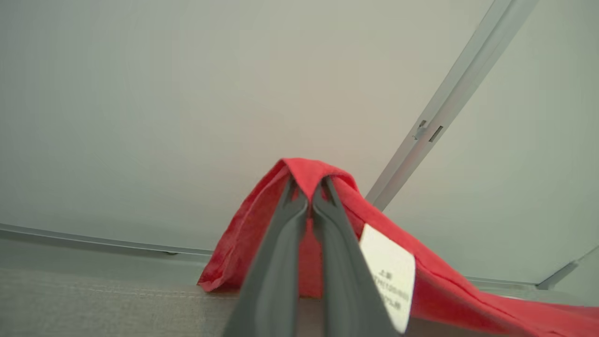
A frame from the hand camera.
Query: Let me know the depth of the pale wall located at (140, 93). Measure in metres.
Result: I'd say 0.315 metres.
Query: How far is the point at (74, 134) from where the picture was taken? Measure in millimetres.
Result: The point at (74, 134) sits about 332 millimetres away.
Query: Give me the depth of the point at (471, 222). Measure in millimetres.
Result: The point at (471, 222) sits about 582 millimetres away.
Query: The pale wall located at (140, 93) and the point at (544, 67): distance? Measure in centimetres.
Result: Just about 66.0 centimetres.
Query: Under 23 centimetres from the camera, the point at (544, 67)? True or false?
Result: False.
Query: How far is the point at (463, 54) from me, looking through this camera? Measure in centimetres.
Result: It's about 34.2 centimetres away.
